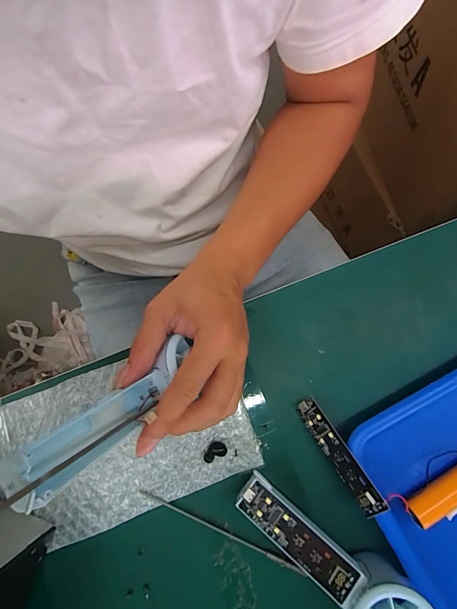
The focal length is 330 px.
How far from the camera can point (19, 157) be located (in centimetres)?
23.6

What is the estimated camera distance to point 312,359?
300 millimetres

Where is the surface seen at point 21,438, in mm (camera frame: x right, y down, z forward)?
(-177, 115, 283)

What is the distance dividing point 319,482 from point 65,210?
32.5 centimetres

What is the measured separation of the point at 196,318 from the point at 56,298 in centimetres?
99.5

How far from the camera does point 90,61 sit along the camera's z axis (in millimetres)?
196

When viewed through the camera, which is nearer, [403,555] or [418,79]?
[403,555]

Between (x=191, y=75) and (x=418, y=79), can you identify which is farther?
(x=418, y=79)

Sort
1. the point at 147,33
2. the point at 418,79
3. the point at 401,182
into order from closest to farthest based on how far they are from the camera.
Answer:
the point at 147,33
the point at 418,79
the point at 401,182

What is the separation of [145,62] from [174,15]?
3.2 centimetres

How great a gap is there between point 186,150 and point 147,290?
0.21m

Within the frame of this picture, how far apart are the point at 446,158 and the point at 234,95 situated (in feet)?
1.29

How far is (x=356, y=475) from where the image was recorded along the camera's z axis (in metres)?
0.25

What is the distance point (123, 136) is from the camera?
26.1 centimetres

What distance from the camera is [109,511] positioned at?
0.27m

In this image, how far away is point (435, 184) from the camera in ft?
1.72

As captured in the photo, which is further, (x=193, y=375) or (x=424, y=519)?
(x=424, y=519)

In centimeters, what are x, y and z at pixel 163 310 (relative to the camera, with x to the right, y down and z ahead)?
(-4.8, 0.4, 24.0)

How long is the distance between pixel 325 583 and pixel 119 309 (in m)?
0.36

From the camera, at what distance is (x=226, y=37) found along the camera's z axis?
0.20m

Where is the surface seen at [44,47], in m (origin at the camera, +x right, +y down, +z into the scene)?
(-0.097, -0.135, 0.174)

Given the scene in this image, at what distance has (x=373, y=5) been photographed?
0.23 meters

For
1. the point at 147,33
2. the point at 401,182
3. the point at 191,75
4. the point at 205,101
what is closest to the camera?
the point at 147,33
